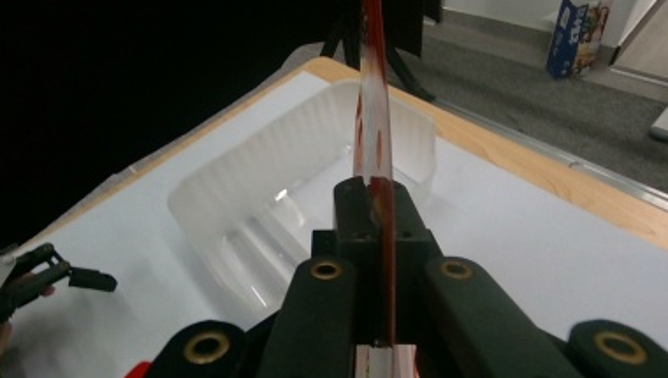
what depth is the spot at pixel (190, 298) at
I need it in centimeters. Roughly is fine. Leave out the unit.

38

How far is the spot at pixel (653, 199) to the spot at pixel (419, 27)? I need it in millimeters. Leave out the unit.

896

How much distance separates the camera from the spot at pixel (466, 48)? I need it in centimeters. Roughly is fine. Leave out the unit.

166

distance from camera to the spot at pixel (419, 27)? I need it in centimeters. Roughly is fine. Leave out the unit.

136

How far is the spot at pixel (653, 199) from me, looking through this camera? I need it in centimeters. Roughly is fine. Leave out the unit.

106

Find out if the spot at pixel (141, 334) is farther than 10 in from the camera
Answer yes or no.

Yes

